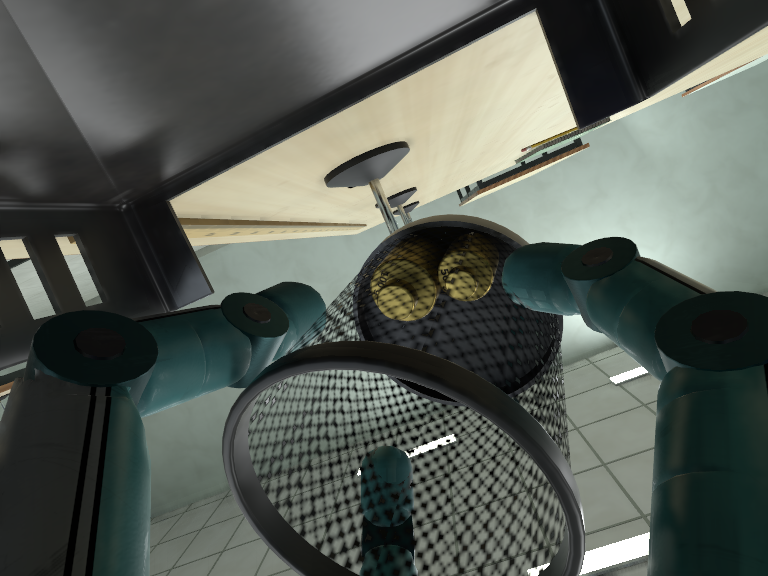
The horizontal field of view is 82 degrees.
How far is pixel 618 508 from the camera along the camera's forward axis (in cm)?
306.1

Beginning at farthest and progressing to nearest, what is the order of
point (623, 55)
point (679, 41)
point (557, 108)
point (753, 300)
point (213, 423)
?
point (213, 423) → point (557, 108) → point (623, 55) → point (679, 41) → point (753, 300)

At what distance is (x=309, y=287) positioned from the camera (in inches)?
4.98

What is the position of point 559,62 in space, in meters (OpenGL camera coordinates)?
(0.074, 0.095, -0.186)

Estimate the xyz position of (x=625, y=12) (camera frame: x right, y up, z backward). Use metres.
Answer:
(0.093, 0.106, -0.169)

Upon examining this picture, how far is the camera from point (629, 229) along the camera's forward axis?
5.339m

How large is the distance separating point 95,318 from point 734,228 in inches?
263.78

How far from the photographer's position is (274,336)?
10.1 cm

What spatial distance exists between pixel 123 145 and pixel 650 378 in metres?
5.273

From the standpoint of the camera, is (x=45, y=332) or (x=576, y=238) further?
(x=576, y=238)

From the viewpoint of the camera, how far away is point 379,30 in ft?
0.534

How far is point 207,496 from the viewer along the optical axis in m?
6.344

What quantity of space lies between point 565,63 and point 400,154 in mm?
215

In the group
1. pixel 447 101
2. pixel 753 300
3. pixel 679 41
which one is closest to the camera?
pixel 753 300

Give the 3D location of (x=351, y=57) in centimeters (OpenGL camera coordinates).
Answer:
(-1.3, 9.2, -17.5)

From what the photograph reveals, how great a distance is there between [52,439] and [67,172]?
15.0cm

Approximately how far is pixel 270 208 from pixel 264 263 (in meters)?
5.583

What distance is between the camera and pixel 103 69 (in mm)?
119

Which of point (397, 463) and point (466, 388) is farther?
point (397, 463)

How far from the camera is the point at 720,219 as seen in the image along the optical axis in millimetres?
5231

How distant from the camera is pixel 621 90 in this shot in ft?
0.606

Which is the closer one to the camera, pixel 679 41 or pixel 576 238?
pixel 679 41

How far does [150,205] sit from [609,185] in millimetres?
5928
